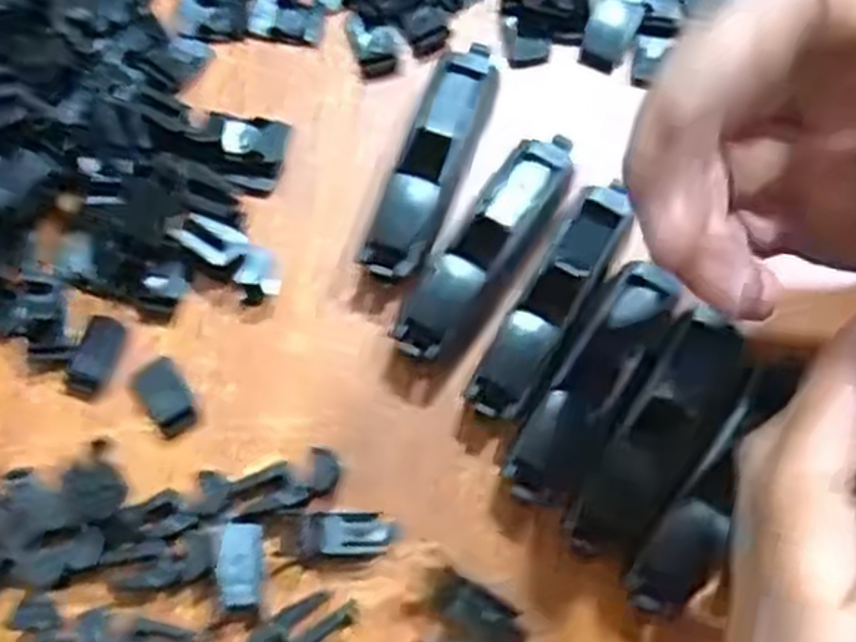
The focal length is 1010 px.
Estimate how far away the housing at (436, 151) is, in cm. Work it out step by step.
Endpoints: (481, 46), (381, 282)
Physical size ≈ 6.8 cm
Size in the image = √((481 - 381)² + (282 - 46)²) = 256 px
Distance = focal length × physical size / size in the image = 1010 × 6.8 / 256 = 26.8 cm
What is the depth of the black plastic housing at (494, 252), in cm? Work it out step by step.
Endpoints: (563, 140), (409, 358)
Physical size ≈ 6.9 cm
Size in the image = √((563 - 409)² + (358 - 140)²) = 267 px
Distance = focal length × physical size / size in the image = 1010 × 6.9 / 267 = 26.1 cm
